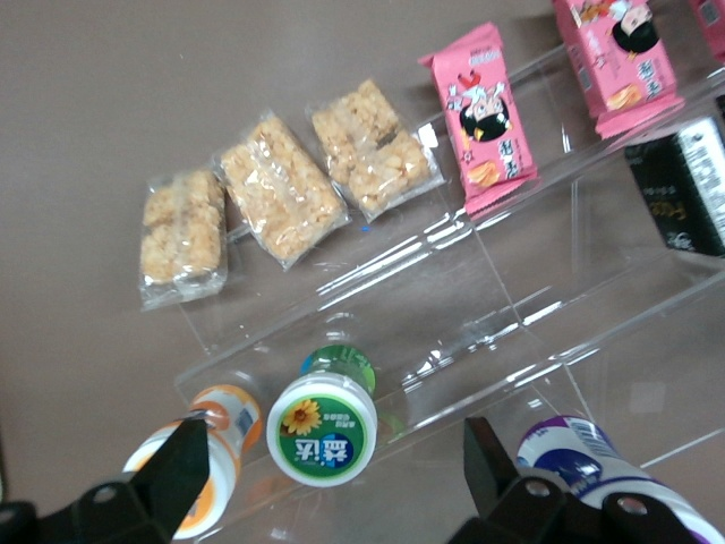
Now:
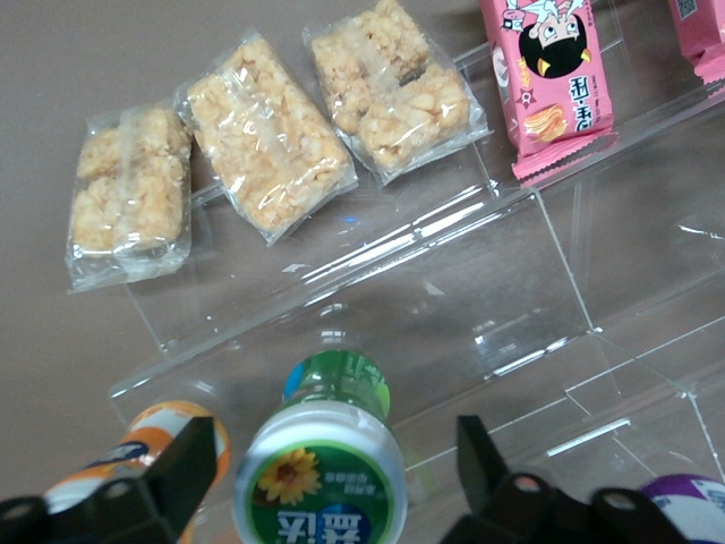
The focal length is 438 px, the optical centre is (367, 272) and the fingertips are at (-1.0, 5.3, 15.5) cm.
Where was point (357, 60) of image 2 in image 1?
[345, 131]
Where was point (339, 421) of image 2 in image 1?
[331, 383]
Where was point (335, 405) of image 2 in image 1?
[329, 374]
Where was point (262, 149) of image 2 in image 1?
[277, 199]
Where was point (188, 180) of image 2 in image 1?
[224, 224]
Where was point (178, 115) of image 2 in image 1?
[214, 174]
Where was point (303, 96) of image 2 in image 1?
[306, 160]
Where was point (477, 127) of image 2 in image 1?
[435, 177]
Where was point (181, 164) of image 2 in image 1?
[218, 212]
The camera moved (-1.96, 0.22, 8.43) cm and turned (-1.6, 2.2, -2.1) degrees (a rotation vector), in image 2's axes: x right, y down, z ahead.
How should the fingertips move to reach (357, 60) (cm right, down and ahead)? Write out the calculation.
Same point in image 1: (345, 131)
Lens distortion: small
Corrected for the turn = (345, 131) rotated by (1.6, -2.2, 2.1) degrees = (333, 116)
Parallax in y = 116 - 60 = 56 px
Pixels from centre = 116 - 272 = -156 px
Depth = (focal length × move down - pixels from centre × move ahead) / parallax = (438 × 0.22 - (-156) × 8.43) / 56 = (96.36 - (-1315.08)) / 56 = 1411.44 / 56 = 25.2 cm
Right of the camera = (x - centre x) × depth / focal length = (357 - 367) × 25.2 / 438 = -0.6 cm
Down from the camera = (y - centre y) × depth / focal length = (60 - 272) × 25.2 / 438 = -12.2 cm
Offset = (right, down, depth) - fingertips = (-0.6, -12.2, 25.2) - (-1.0, 5.3, 15.5) = (0.4, -17.5, 9.7) cm
Between the fingers? no
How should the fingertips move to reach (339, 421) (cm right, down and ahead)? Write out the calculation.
Same point in image 1: (331, 383)
Lens distortion: small
Corrected for the turn = (331, 383) rotated by (1.6, -2.2, 2.1) degrees = (310, 369)
Parallax in y = 369 - 421 = -52 px
Pixels from centre = 369 - 272 = 97 px
Depth = (focal length × move down - pixels from centre × move ahead) / parallax = (438 × 0.22 - 97 × 8.43) / (-52) = (96.36 - 817.71) / (-52) = -721.35 / (-52) = 13.9 cm
Right of the camera = (x - centre x) × depth / focal length = (339 - 367) × 13.9 / 438 = -0.9 cm
Down from the camera = (y - centre y) × depth / focal length = (421 - 272) × 13.9 / 438 = 4.7 cm
Offset = (right, down, depth) - fingertips = (-0.9, 4.7, 13.9) - (-1.0, 5.3, 15.5) = (0.1, -0.6, -1.6) cm
Between the fingers? yes
